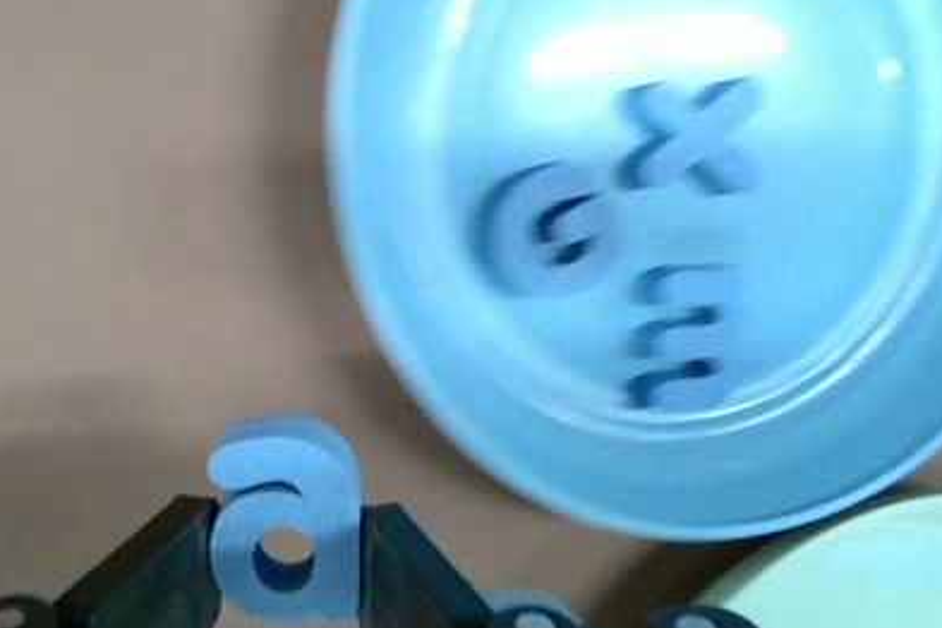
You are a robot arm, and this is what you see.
The camera sees the small blue letter @ (284, 521) at a depth of 5.6 in.
Physically, the small blue letter @ (284, 521) is about 1.3 in in length.
The small blue letter @ (284, 521) is approximately 0.9 in in width.
